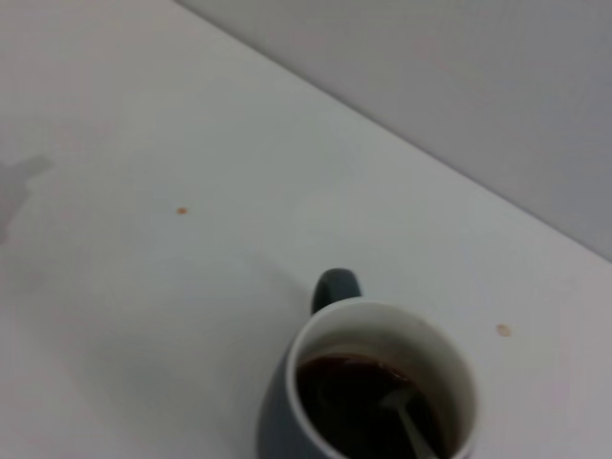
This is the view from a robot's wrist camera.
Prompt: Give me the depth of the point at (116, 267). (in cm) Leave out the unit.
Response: 34.8

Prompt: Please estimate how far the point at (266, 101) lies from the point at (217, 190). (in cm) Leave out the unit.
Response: 11.2

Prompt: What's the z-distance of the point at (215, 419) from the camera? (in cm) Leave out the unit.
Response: 29.6

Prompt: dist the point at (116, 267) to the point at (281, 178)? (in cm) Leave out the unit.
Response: 13.4

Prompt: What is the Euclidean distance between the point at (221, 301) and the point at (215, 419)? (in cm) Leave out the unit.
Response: 7.1

